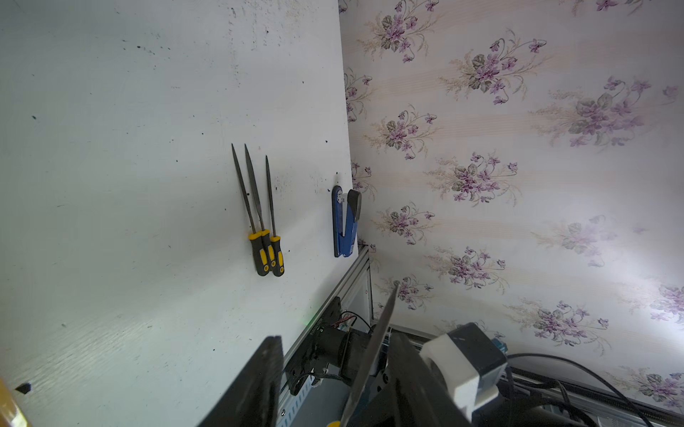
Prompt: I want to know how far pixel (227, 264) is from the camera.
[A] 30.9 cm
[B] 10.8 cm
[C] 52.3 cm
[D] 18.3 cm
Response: [A] 30.9 cm

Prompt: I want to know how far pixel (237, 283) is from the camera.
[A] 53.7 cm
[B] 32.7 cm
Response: [B] 32.7 cm

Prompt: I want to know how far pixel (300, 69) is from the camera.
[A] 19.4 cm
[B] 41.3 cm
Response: [B] 41.3 cm

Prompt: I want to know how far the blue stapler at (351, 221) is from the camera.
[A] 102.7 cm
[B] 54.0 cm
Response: [B] 54.0 cm

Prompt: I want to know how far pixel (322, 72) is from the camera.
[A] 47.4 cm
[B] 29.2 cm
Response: [A] 47.4 cm

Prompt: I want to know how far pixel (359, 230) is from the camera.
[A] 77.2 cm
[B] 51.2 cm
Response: [A] 77.2 cm

